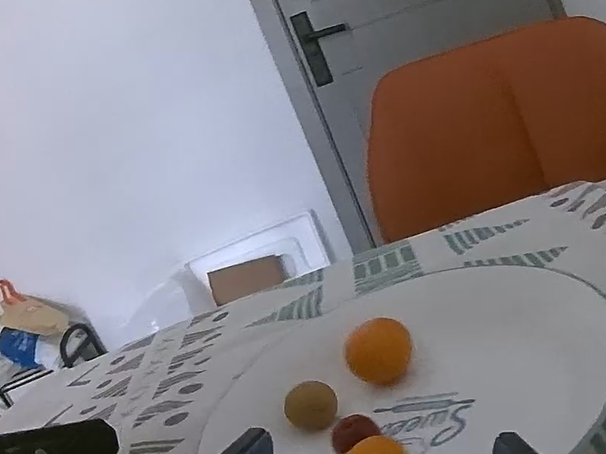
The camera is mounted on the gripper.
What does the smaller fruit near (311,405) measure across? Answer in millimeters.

I'd estimate 28 millimeters.

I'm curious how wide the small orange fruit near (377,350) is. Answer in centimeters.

Maybe 3.6 centimeters.

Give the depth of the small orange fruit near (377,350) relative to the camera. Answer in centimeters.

The camera is 29.4 centimeters from the small orange fruit near (377,350).

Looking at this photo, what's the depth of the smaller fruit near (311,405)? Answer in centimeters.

28.7 centimeters.

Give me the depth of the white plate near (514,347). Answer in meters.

The white plate near (514,347) sits about 0.283 meters away.

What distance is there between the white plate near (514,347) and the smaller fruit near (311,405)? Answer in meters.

Just about 0.109 meters.

